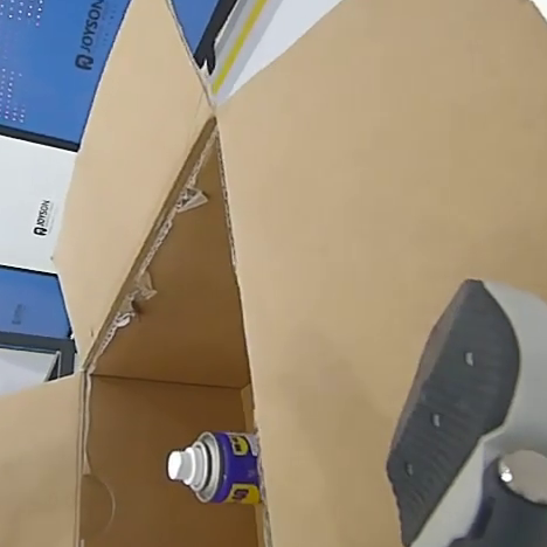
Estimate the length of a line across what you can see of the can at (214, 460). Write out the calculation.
Physical span ≈ 4.1 cm
Endpoints: (214, 433), (214, 504)
Span in pixels = 504 − 433 = 71 px
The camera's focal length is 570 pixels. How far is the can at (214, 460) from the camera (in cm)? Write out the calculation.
Depth = focal length × physical span / span in pixels = 570 × 4.1 / 71 = 32.9 cm
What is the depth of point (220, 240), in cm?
34.0
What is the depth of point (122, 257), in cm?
38.9
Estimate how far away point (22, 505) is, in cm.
45.6
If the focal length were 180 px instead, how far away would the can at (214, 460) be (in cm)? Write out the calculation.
Depth = focal length × physical span / span in pixels = 180 × 4.1 / 71 = 10.4 cm
